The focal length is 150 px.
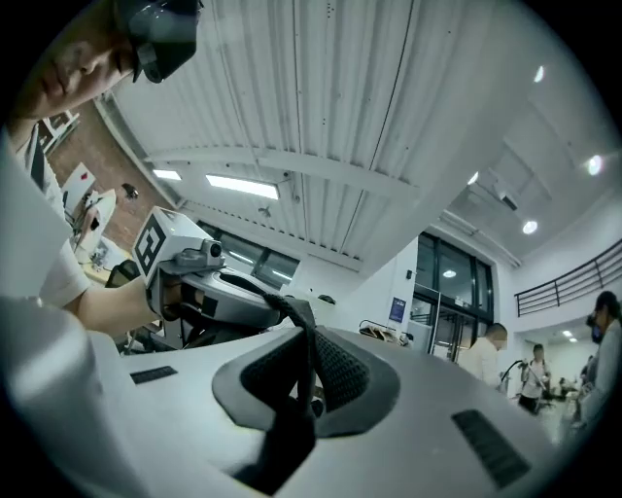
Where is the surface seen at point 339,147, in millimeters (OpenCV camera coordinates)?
(319, -1162, 1448)

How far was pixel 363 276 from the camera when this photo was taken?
366.9 centimetres

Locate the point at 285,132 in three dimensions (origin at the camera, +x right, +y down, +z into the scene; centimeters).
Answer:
(-31.4, -142.2, 148.9)

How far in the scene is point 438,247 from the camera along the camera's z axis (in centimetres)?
498.4

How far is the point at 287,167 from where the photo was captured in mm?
1668

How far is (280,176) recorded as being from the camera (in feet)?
7.471

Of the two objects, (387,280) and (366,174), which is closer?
(366,174)

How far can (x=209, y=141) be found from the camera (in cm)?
183.0

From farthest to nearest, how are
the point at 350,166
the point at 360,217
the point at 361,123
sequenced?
the point at 360,217, the point at 350,166, the point at 361,123

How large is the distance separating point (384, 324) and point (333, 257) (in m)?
2.152

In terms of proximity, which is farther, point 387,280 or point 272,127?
point 387,280

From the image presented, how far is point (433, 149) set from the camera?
98.6 cm

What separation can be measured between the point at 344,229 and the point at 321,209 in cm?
63.6

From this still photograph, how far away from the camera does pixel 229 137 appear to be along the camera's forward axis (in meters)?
1.706

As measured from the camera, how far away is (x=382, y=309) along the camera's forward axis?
133.43 inches

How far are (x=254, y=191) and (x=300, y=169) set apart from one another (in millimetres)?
768

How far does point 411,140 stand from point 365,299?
340.5 centimetres

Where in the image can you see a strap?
(292, 311)
